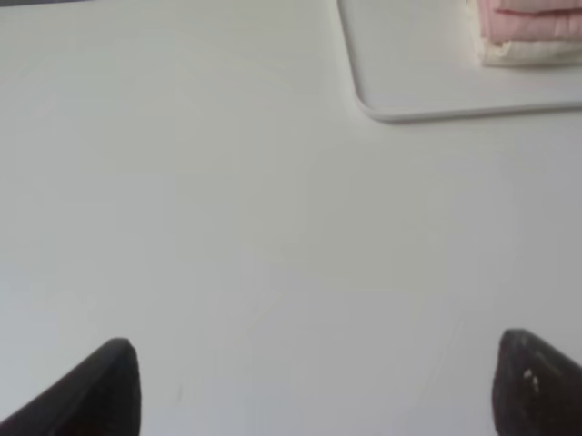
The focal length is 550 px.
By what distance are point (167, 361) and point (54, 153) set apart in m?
0.226

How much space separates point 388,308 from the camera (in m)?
0.399

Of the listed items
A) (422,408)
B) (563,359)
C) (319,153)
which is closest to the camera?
(563,359)

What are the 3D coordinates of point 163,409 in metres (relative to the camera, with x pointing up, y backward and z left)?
(-0.120, -0.356, 0.085)

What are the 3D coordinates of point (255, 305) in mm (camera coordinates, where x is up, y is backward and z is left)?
(-61, -400, 30)

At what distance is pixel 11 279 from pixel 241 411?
7.86 inches

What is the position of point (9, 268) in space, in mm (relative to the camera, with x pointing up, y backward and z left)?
(-35, -416, 214)

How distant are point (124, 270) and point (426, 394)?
234mm

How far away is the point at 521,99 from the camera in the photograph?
53.1 cm

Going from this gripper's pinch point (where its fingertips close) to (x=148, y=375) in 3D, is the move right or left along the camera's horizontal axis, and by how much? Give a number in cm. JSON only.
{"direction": "left", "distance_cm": 10.1}

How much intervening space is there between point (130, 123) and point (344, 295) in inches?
10.09

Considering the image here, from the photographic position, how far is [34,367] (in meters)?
0.372

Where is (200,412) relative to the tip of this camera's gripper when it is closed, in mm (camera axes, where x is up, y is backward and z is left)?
(-92, -231, 65)

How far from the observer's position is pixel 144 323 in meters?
0.391

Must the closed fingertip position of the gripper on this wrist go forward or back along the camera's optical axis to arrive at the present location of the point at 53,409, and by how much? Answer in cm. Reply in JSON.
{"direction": "back", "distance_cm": 3.4}

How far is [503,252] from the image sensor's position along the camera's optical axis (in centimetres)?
42.9

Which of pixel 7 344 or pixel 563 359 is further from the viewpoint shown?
pixel 7 344

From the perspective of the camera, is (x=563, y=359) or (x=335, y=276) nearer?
(x=563, y=359)

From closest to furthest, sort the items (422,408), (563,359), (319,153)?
(563,359), (422,408), (319,153)

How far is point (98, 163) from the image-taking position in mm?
478

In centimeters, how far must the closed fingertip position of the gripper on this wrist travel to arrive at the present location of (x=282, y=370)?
25.8

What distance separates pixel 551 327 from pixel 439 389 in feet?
0.316

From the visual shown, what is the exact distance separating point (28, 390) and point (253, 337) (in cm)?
14.9

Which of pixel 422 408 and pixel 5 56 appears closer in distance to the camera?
pixel 422 408

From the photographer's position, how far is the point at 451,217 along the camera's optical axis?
44.8 centimetres

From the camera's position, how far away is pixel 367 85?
53.9cm

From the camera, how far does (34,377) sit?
1.206ft
